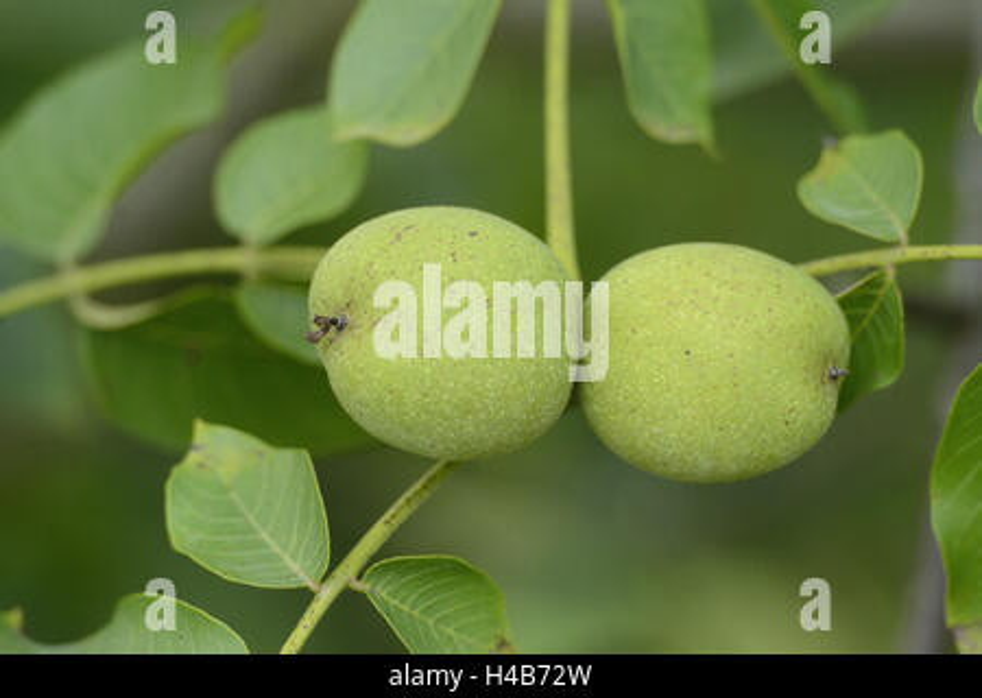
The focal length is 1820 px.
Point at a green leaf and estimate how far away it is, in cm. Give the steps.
Position in the image: (212, 380)
Edge pixels: (84, 347), (372, 441)
Apparent span = sqrt((372 - 84)^2 + (441 - 347)^2) = 303 px
Real span ≈ 6.5 cm
Depth = focal length * real span / apparent span = 1820 * 6.5 / 303 = 39.0 cm
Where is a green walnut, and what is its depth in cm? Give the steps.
Position in the image: (716, 363)
Edge pixels: (583, 398), (847, 328)
Apparent span = sqrt((847 - 583)^2 + (398 - 328)^2) = 273 px
Real span ≈ 4.6 cm
Depth = focal length * real span / apparent span = 1820 * 4.6 / 273 = 30.7 cm
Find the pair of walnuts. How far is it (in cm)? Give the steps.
Position in the image: (664, 374)
Edge pixels: (310, 317), (843, 374)
Apparent span = sqrt((843 - 310)^2 + (374 - 317)^2) = 536 px
Real span ≈ 8.9 cm
Depth = focal length * real span / apparent span = 1820 * 8.9 / 536 = 30.2 cm
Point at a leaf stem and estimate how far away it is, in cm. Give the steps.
Position in the image: (365, 552)
Edge pixels: (280, 653), (446, 461)
Apparent span = sqrt((446 - 280)^2 + (653 - 461)^2) = 254 px
Real span ≈ 4.3 cm
Depth = focal length * real span / apparent span = 1820 * 4.3 / 254 = 30.8 cm
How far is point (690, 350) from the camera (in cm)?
30.1
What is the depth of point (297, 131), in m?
0.398
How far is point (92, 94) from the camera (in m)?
0.422
